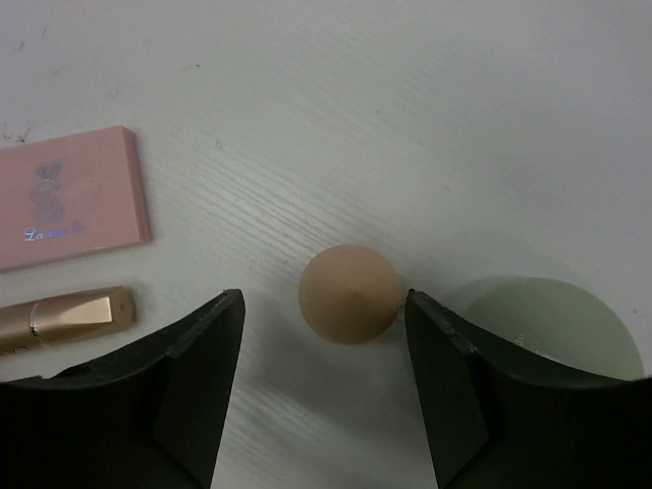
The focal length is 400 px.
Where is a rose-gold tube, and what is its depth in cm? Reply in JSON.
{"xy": [66, 317], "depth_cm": 15.8}
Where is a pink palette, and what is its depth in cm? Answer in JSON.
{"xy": [66, 199], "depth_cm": 17.2}
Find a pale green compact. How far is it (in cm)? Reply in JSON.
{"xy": [555, 326], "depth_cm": 14.1}
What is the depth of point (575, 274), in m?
0.169
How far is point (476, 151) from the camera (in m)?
0.174
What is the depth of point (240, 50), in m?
0.181
